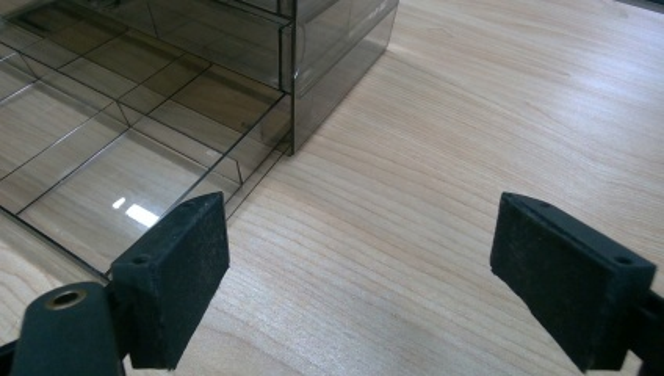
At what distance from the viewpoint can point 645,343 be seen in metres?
0.06

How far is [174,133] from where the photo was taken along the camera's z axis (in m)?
0.18

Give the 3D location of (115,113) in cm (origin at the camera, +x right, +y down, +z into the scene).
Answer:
(-11.9, -4.1, 18.7)

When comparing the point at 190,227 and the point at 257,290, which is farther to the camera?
the point at 257,290

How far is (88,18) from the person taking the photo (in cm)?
24.2

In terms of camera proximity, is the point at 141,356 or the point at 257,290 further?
the point at 257,290

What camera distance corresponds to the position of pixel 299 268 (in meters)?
0.14

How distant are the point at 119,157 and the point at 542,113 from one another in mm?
253

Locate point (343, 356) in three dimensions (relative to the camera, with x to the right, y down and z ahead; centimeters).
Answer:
(0.5, 6.1, 12.3)

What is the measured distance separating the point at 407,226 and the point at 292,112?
0.248 feet

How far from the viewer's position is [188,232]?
0.242ft

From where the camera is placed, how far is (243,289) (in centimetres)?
13.5

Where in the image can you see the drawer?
(118, 148)

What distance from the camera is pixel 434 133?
0.20m

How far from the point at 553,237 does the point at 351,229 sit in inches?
3.62

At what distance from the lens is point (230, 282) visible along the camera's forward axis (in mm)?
136

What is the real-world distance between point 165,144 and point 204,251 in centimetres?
11.6

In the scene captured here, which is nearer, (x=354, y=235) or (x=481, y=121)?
(x=354, y=235)
